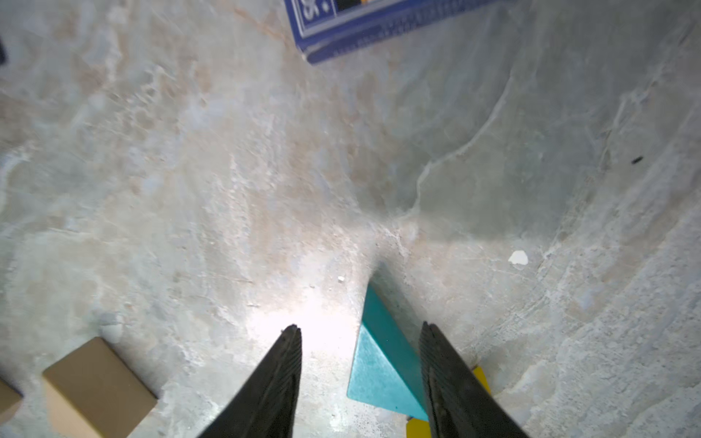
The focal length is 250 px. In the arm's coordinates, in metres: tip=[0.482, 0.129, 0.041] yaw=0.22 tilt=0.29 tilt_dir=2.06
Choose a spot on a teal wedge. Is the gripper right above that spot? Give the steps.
Teal wedge: pixel (379, 364)
Going straight down, the gripper lands at: (362, 317)
Gap right in the image ≈ 0.009 m
Gap up in the image ≈ -0.019 m
Image right, in the arm's axes = (cos(yaw), sin(yaw)) = (cos(0.22), sin(0.22)) = (0.976, 0.218)
Image up, in the arm's axes = (-sin(yaw), cos(yaw)) = (-0.218, 0.976)
Move = gap right × image right + gap up × image up = 0.009 × (0.976, 0.218) + (-0.019) × (-0.218, 0.976) = (0.013, -0.017) m
New position = tip + move = (0.482, 0.129) + (0.013, -0.017) = (0.495, 0.112) m
Distance to move = √(0.013² + (-0.017)²) = 0.021 m
Lined up (within 0.02 m)? 0.021 ≥ 0.02, so no
